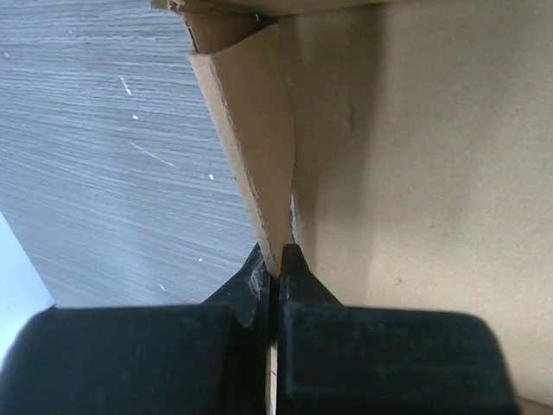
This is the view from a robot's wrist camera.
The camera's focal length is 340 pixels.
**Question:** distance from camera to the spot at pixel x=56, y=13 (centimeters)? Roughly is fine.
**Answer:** 18

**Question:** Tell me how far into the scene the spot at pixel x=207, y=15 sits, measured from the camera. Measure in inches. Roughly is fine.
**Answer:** 4

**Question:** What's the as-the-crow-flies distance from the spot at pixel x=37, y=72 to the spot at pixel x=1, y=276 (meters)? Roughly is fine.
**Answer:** 0.34

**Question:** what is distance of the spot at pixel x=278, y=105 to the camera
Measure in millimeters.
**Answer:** 125

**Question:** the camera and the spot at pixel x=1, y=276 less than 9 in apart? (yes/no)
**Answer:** No.

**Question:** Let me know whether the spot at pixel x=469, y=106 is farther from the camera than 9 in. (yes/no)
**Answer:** No.

